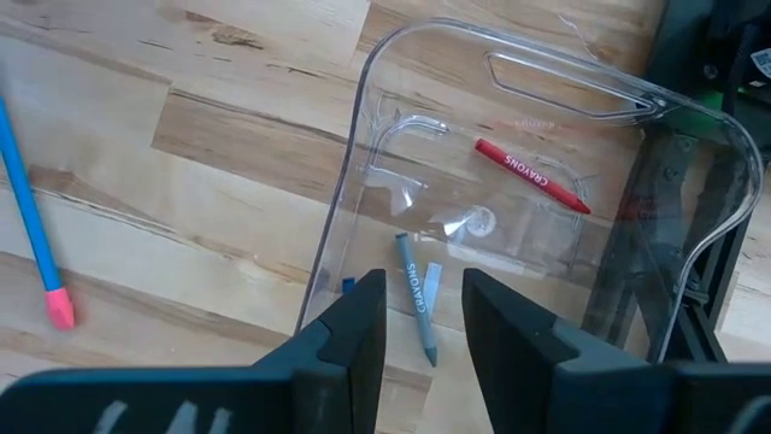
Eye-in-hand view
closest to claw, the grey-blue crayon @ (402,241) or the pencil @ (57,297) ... the grey-blue crayon
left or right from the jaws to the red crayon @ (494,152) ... right
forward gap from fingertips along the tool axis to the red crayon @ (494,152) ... 157 mm
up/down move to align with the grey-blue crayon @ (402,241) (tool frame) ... down 48 mm
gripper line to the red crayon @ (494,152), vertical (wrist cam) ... up 7 mm
